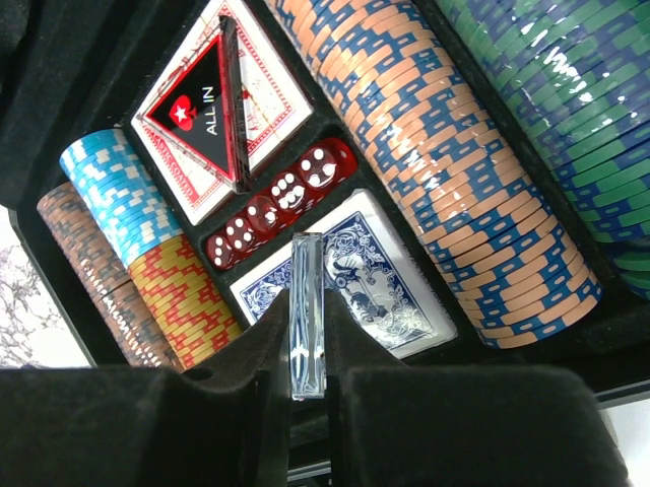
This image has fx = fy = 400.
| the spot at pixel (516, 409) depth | 3.2 cm |
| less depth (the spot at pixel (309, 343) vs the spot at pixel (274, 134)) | the spot at pixel (309, 343) |
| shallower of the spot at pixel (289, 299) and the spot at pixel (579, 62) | the spot at pixel (579, 62) |
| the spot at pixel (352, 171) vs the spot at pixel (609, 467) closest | the spot at pixel (609, 467) |
